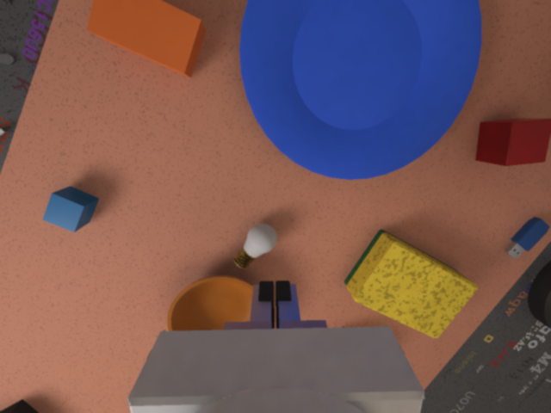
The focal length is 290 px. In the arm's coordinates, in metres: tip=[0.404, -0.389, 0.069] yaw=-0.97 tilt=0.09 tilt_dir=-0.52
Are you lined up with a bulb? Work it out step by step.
Bulb: at (256, 244)
Where the gripper would land: (267, 247)
Error right in the image ≈ -0.009 m
Error up in the image ≈ 0.003 m
Image right, in the arm's axes = (cos(yaw), sin(yaw)) = (cos(-0.97), sin(-0.97)) = (0.565, -0.825)
Image up, in the arm's axes = (-sin(yaw), cos(yaw)) = (0.825, 0.565)
Move = error right × image right + error up × image up = -0.009 × (0.565, -0.825) + 0.003 × (0.825, 0.565) = (-0.003, 0.009) m
Target = tip + move = (0.404, -0.389) + (-0.003, 0.009) = (0.401, -0.380) m
Distance to move = √((-0.003)² + 0.009²) = 0.009 m
Lined up (within 0.02 m)? 0.009 < 0.02, so yes
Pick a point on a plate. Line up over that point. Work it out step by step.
Plate: at (358, 78)
Where the gripper would land: (267, 247)
Error right in the image ≈ 0.072 m
Error up in the image ≈ 0.123 m
Image right, in the arm's axes = (cos(yaw), sin(yaw)) = (cos(-0.97), sin(-0.97)) = (0.565, -0.825)
Image up, in the arm's axes = (-sin(yaw), cos(yaw)) = (0.825, 0.565)
Move = error right × image right + error up × image up = 0.072 × (0.565, -0.825) + 0.123 × (0.825, 0.565) = (0.142, 0.010) m
Target = tip + move = (0.404, -0.389) + (0.142, 0.010) = (0.546, -0.379) m
Distance to move = √(0.142² + 0.010²) = 0.142 m
Lined up to begin with (within 0.02 m)? 0.142 ≥ 0.02, so no
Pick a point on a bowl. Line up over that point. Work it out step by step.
Bowl: at (211, 304)
Where the gripper would land: (267, 247)
Error right in the image ≈ -0.050 m
Error up in the image ≈ -0.061 m
Image right, in the arm's axes = (cos(yaw), sin(yaw)) = (cos(-0.97), sin(-0.97)) = (0.565, -0.825)
Image up, in the arm's axes = (-sin(yaw), cos(yaw)) = (0.825, 0.565)
Move = error right × image right + error up × image up = -0.050 × (0.565, -0.825) + (-0.061) × (0.825, 0.565) = (-0.079, 0.007) m
Target = tip + move = (0.404, -0.389) + (-0.079, 0.007) = (0.325, -0.382) m
Distance to move = √((-0.079)² + 0.007²) = 0.079 m
Lined up to begin with (within 0.02 m)? 0.079 ≥ 0.02, so no
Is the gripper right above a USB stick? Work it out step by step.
USB stick: at (527, 237)
Where the gripper would land: (267, 247)
Error right in the image ≈ 0.236 m
Error up in the image ≈ -0.011 m (measured parallel to the ground, though from here the point appears above the landing spot)
Image right, in the arm's axes = (cos(yaw), sin(yaw)) = (cos(-0.97), sin(-0.97)) = (0.565, -0.825)
Image up, in the arm's axes = (-sin(yaw), cos(yaw)) = (0.825, 0.565)
Move = error right × image right + error up × image up = 0.236 × (0.565, -0.825) + (-0.011) × (0.825, 0.565) = (0.124, -0.201) m
Target = tip + move = (0.404, -0.389) + (0.124, -0.201) = (0.528, -0.590) m
Distance to move = √(0.124² + (-0.201)²) = 0.236 m
Lined up (within 0.02 m)? 0.236 ≥ 0.02, so no
